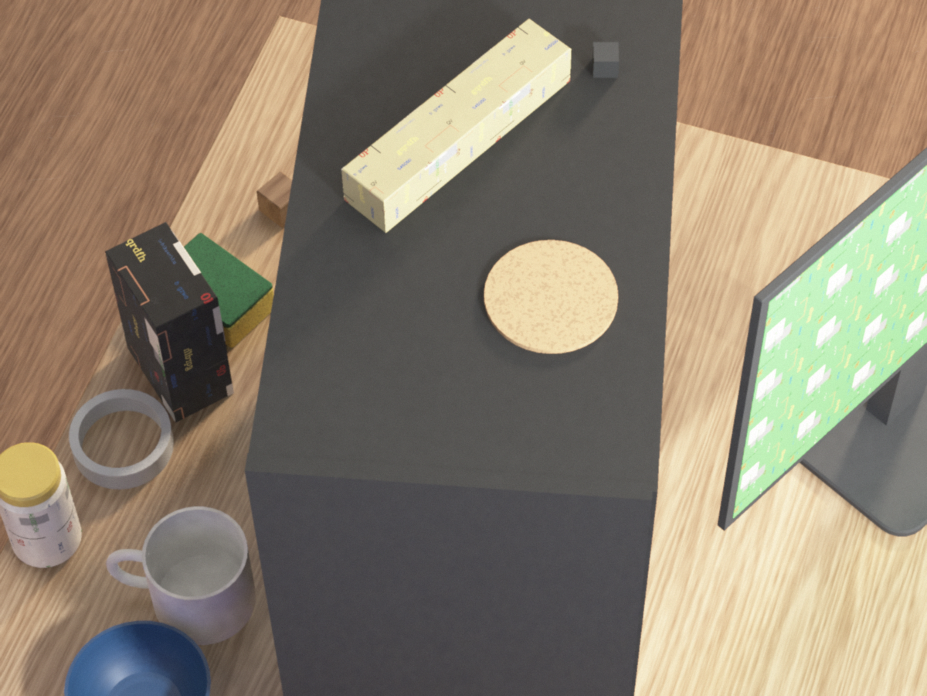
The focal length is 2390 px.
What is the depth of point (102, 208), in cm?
343.4
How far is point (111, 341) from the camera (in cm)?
227.4
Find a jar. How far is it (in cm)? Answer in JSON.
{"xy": [37, 506], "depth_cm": 205.4}
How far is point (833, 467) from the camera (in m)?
2.18
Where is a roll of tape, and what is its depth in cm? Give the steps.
Position in the image: (108, 407)
Edges: (71, 451), (170, 426)
Apparent span = sqrt((170 - 71)^2 + (451 - 426)^2) = 102 px
Real span: about 9.2 cm
Depth = focal length * real span / apparent span = 2390 * 9.2 / 102 = 215.6 cm
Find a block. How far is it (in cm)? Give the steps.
Position in the image: (275, 198)
Edges: (269, 217), (276, 175)
Apparent span = sqrt((276 - 269)^2 + (217 - 175)^2) = 43 px
Real span: about 4.2 cm
Depth = focal length * real span / apparent span = 2390 * 4.2 / 43 = 233.4 cm
